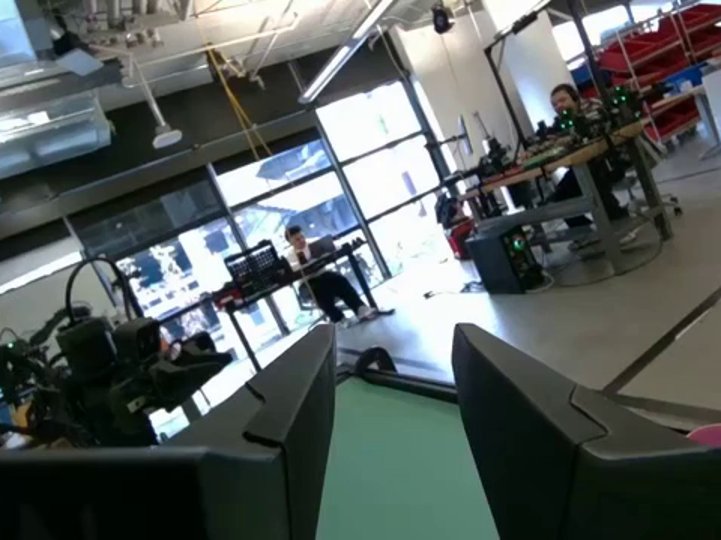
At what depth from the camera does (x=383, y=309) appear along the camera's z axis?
479.0 cm

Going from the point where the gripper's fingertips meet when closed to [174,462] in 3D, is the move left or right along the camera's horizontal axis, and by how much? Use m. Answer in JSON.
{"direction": "left", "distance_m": 0.024}

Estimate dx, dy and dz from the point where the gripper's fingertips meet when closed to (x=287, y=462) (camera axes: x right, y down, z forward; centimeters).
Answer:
(-1.9, 0.7, -4.5)

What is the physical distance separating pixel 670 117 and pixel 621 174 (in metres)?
1.813

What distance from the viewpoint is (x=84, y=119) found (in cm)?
377.6

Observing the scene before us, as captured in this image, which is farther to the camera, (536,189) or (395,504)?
(536,189)

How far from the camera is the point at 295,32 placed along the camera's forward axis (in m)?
4.447

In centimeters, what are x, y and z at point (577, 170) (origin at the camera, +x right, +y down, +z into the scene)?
(136.0, -62.6, 307.5)

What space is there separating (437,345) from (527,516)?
3.294 metres

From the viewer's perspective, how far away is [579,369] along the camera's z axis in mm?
2219

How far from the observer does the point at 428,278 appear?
16.606ft

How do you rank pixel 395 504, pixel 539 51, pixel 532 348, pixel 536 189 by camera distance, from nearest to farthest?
pixel 395 504, pixel 532 348, pixel 536 189, pixel 539 51

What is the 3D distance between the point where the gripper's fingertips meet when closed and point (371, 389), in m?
0.678

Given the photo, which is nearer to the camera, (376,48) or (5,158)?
(5,158)

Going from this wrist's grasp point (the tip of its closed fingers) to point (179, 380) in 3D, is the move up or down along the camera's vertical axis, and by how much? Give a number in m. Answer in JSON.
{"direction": "down", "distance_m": 0.109}

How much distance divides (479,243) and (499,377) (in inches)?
148.30

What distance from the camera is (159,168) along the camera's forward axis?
462.4 cm

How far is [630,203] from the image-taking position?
11.591 feet

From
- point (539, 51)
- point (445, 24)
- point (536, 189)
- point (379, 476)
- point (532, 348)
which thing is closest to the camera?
point (379, 476)

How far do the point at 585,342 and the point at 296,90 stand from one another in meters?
3.906

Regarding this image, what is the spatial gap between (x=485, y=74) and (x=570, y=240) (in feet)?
7.387

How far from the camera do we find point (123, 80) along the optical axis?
3501mm

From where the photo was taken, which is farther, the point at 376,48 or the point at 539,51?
the point at 376,48

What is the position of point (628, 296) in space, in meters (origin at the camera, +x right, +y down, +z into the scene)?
(1.492, 0.146, 2.729)

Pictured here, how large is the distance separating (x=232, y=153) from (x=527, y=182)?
9.262 ft

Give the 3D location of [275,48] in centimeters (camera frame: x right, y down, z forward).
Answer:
(-80.0, -208.7, 460.9)

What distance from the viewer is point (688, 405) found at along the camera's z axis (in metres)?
1.675
